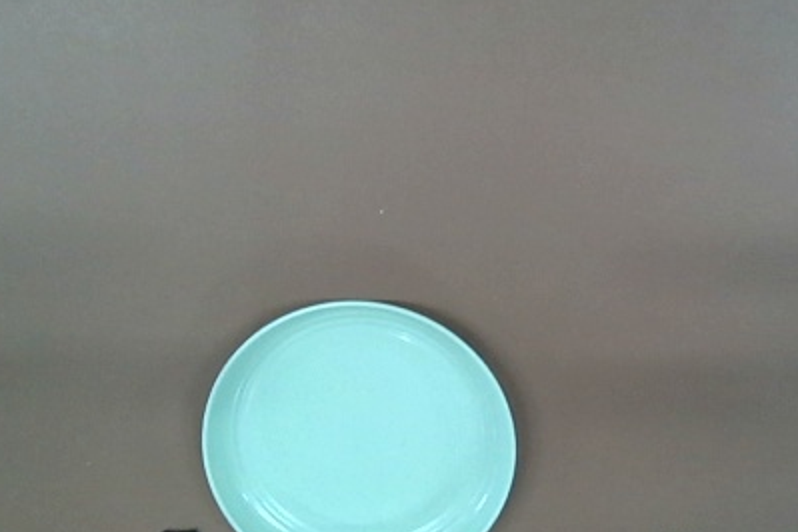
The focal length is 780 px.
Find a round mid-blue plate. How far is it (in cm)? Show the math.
Position in the image: (357, 423)
Opposite edges: (203, 446), (515, 446)
Size in pixels = 515 − 203 = 312 px
True size ≈ 19.8 cm
Distance = focal length × true size / size in pixels = 780 × 19.8 / 312 = 49.5 cm
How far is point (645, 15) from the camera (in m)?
0.454
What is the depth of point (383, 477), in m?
0.514
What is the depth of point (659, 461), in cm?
51.7
